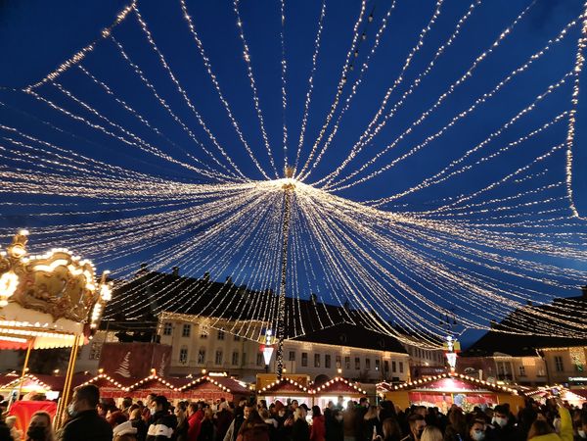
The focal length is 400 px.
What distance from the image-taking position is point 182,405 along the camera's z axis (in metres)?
9.95

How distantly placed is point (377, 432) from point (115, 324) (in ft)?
89.1

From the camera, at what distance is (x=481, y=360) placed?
30.1m

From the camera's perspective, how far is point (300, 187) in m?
14.4

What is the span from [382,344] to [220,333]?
760 inches

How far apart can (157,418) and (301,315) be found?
111 ft

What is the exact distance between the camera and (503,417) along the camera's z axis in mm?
7344

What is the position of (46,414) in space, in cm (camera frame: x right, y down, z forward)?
(-224, 176, 364)

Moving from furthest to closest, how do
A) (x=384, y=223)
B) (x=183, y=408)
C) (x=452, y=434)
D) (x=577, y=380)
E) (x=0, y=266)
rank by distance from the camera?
(x=577, y=380) > (x=384, y=223) > (x=183, y=408) > (x=0, y=266) > (x=452, y=434)

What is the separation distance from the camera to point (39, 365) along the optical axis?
30.1 metres

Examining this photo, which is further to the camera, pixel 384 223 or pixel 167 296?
pixel 167 296

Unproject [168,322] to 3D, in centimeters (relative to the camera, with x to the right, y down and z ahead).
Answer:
(-965, 791, 3100)

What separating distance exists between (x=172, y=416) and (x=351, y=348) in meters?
35.8

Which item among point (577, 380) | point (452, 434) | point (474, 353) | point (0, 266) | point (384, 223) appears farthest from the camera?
point (474, 353)

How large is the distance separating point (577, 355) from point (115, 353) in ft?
108

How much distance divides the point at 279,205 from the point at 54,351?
24489 mm

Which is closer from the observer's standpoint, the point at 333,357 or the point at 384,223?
the point at 384,223

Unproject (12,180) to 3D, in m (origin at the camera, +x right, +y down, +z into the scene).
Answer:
(-6.23, -0.88, 8.87)

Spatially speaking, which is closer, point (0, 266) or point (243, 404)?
point (0, 266)

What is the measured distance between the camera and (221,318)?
34.4m

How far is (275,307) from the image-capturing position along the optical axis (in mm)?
38344

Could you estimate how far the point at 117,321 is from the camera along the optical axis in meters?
28.8

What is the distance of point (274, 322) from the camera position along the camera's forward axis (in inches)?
1565
